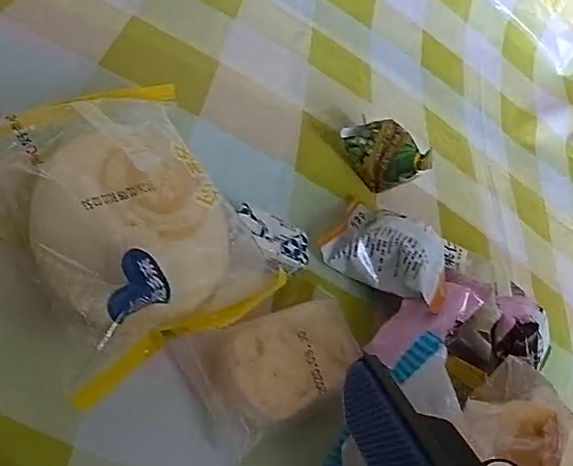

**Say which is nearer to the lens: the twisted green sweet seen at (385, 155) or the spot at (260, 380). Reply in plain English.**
The spot at (260, 380) is closer.

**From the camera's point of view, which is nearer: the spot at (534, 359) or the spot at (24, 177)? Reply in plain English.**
Closer: the spot at (24, 177)

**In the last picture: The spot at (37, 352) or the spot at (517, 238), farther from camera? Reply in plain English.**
The spot at (517, 238), by depth.

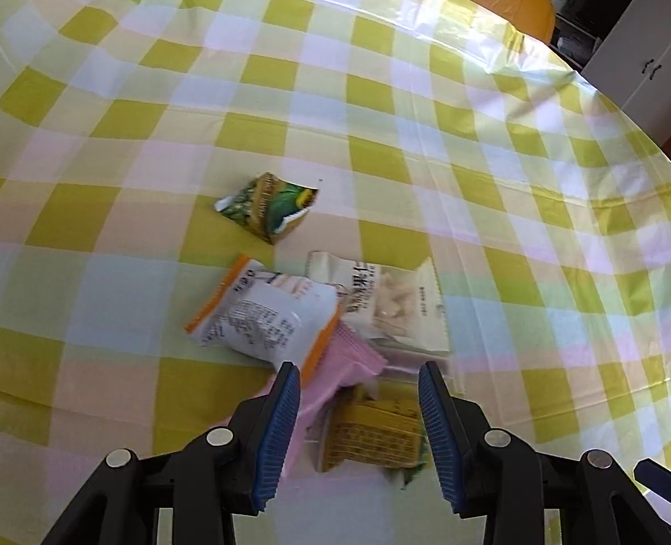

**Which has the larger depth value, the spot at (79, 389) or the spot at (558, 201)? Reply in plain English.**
The spot at (558, 201) is farther.

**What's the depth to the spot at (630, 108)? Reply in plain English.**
Estimated at 126.3 cm.

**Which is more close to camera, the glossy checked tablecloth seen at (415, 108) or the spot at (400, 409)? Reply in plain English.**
Should be the spot at (400, 409).

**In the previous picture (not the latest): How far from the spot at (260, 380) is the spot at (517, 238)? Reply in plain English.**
roughly 30.2 cm

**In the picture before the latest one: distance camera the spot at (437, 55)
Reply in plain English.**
Around 48.2 cm.

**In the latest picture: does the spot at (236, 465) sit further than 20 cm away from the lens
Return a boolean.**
False

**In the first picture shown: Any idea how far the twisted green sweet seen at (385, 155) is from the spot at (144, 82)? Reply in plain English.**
About 13.7 cm apart.

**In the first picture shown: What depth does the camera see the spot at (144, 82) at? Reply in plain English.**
It's roughly 24.9 cm from the lens.

